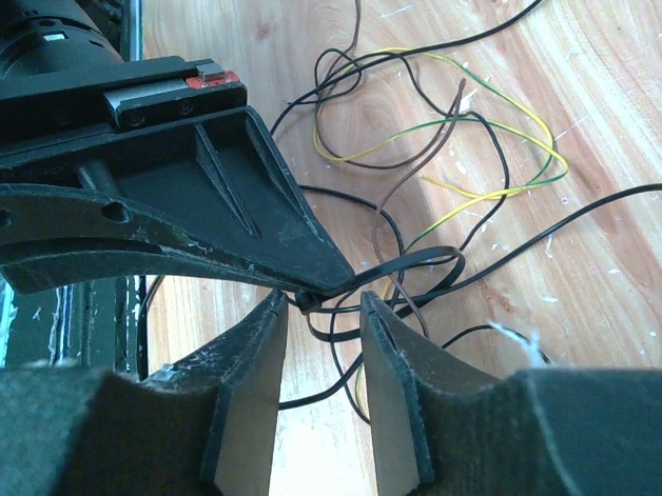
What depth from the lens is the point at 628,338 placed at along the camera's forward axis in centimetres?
17.6

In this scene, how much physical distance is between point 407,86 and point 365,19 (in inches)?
2.84

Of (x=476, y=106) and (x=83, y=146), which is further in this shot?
(x=476, y=106)

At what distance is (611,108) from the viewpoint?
0.689ft

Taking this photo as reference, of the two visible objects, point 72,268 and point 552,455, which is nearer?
point 552,455

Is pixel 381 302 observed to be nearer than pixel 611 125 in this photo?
Yes

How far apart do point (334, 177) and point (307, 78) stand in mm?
86

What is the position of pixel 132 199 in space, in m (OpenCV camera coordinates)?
(-0.067, -0.016, 0.136)

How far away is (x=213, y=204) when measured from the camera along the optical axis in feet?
0.476

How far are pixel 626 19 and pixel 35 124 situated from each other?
0.938 ft

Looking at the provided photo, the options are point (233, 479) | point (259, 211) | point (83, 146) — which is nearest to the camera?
point (233, 479)

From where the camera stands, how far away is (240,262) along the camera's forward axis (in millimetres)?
139

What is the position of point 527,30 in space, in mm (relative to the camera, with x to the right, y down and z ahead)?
(117, -130, 242)

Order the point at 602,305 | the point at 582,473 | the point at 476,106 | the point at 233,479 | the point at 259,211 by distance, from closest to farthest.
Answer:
the point at 582,473 → the point at 233,479 → the point at 259,211 → the point at 602,305 → the point at 476,106

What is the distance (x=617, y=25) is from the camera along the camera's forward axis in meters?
0.224

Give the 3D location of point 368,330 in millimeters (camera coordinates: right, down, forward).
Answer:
(10, 23, 113)

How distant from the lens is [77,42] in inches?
6.37

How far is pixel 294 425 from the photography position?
0.687ft

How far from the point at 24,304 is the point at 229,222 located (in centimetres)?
25.9

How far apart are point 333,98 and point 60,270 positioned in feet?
0.639

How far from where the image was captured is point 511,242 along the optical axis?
8.05 inches

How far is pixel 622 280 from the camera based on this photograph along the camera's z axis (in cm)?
18.4

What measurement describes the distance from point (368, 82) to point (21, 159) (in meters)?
0.206
